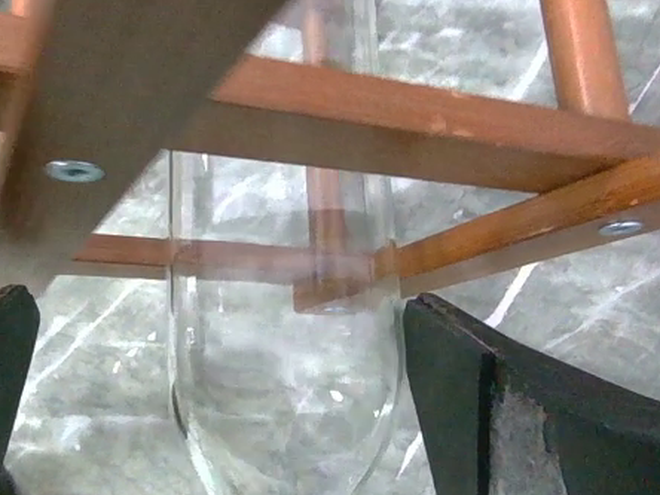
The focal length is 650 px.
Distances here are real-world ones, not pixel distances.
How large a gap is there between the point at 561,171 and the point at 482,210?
10.2cm

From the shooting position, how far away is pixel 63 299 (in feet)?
0.875

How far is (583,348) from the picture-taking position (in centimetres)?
21.1

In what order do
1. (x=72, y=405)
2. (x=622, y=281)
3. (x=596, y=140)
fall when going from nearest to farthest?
(x=596, y=140) < (x=622, y=281) < (x=72, y=405)

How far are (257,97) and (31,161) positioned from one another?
32 millimetres

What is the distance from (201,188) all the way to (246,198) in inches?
0.41

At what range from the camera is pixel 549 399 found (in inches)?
3.43

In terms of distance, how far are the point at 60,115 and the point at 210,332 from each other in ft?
0.203

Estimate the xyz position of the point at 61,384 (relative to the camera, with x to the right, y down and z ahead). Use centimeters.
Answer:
(-11.2, 5.7, 25.8)

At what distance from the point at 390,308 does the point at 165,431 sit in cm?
14.1

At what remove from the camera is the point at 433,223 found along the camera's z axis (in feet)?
0.760

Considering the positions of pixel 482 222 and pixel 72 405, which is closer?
pixel 482 222

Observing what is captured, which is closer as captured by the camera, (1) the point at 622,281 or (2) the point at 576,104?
(2) the point at 576,104

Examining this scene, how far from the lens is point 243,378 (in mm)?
122

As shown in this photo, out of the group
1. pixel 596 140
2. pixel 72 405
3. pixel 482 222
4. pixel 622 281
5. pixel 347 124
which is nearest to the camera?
pixel 347 124

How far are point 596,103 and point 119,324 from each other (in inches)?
7.65

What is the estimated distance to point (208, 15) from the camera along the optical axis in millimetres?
56

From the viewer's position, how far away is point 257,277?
12.4 centimetres

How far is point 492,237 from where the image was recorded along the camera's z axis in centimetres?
15.2

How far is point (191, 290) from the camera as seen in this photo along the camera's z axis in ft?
0.417

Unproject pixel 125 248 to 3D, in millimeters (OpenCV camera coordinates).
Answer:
(-59, 0, 180)

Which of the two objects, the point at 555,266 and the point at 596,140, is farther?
the point at 555,266

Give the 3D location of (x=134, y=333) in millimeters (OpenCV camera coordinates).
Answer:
(-79, 35, 254)
